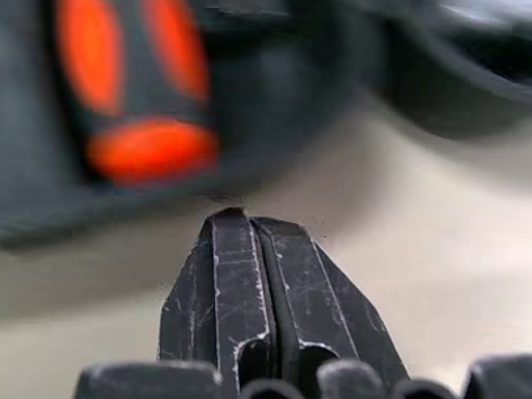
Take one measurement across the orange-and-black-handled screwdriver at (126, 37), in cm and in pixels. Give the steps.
Actual span ~ 3.0 cm
Opposite edges: (59, 50), (195, 25)
Apparent span = sqrt((195 - 59)**2 + (50 - 25)**2) = 138 px
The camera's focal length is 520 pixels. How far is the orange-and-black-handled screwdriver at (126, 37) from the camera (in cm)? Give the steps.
Depth = focal length * actual span / apparent span = 520 * 3.0 / 138 = 11.3 cm
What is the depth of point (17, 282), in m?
0.11
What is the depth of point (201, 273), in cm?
7.7
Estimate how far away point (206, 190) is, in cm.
9.8
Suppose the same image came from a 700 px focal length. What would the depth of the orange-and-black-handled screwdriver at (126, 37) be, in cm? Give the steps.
Depth = focal length * actual span / apparent span = 700 * 3.0 / 138 = 15.2 cm
